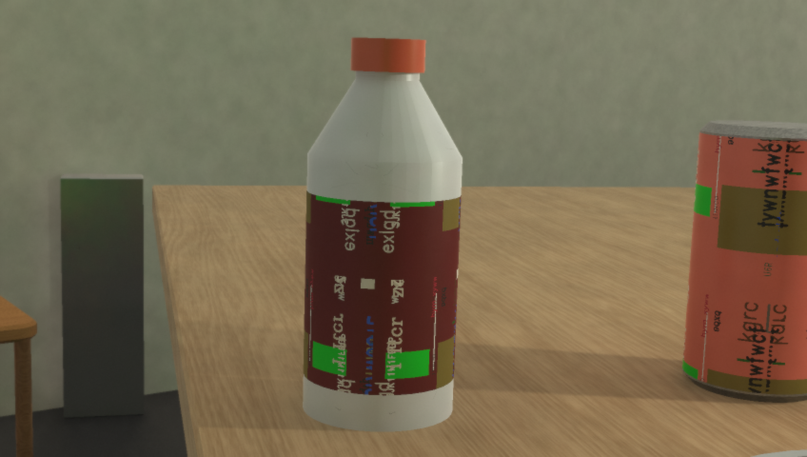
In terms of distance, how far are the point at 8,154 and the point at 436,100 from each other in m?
1.306

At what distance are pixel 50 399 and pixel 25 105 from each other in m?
0.761

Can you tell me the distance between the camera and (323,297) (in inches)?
17.40

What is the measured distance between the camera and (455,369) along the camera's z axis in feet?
1.745

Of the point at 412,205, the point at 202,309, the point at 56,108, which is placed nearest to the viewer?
the point at 412,205

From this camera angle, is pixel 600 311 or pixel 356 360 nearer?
pixel 356 360

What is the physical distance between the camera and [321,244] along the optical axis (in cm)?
44.0

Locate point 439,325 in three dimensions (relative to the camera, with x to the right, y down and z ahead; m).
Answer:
(0.014, 0.039, 0.445)

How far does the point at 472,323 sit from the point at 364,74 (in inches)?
8.86

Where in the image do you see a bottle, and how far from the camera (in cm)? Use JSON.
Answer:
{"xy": [382, 250], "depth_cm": 42.9}

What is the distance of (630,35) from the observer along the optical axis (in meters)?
3.877

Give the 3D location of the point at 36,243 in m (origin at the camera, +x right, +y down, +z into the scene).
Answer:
(-0.926, 0.037, 2.805)

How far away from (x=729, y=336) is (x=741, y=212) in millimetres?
56

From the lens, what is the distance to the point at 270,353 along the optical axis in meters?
0.550

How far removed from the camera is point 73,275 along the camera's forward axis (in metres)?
2.763

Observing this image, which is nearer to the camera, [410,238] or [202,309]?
[410,238]

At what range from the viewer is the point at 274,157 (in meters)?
3.153

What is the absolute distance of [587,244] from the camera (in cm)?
91.4
